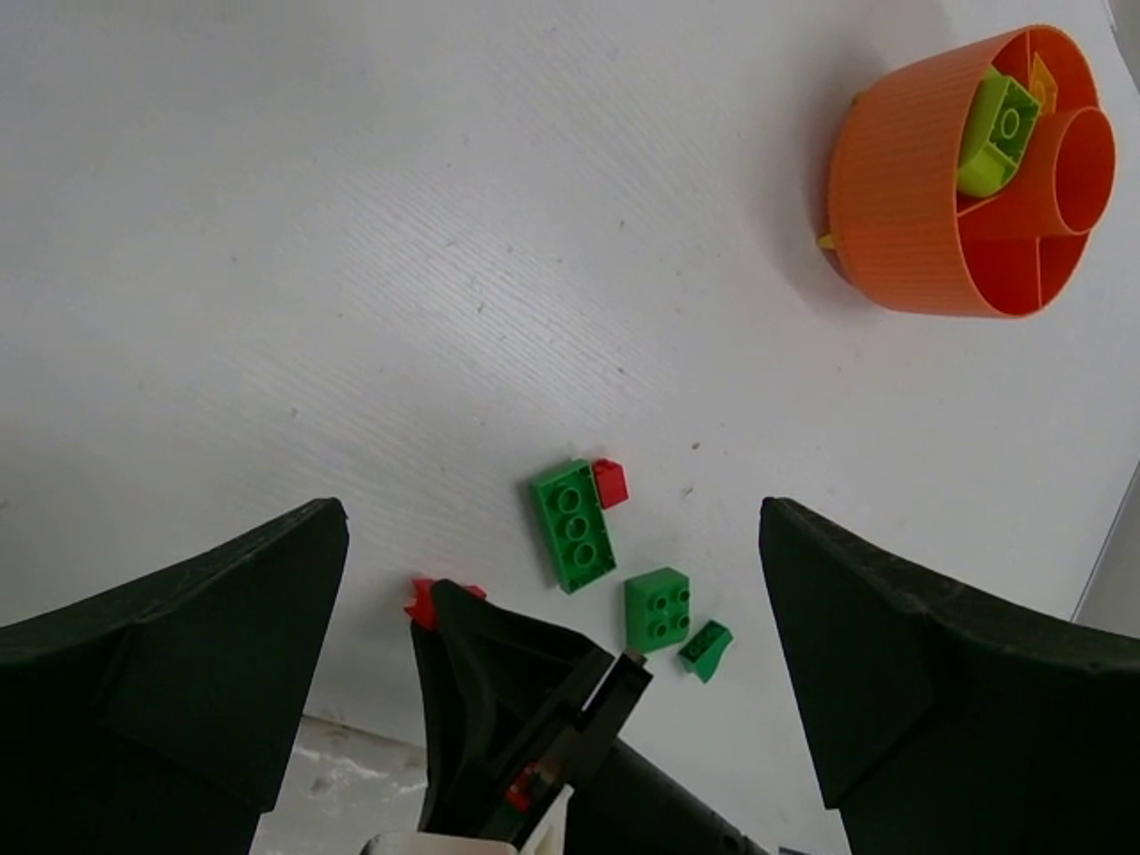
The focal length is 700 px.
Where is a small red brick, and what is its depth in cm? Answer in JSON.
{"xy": [610, 483], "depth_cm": 35.8}
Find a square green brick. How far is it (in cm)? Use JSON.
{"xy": [658, 608], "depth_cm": 38.3}
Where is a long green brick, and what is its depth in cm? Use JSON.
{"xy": [570, 524], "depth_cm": 36.1}
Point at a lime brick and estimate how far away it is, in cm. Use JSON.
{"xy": [998, 125], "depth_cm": 33.2}
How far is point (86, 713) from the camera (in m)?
0.073
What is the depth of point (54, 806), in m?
0.070
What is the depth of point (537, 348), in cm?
33.9
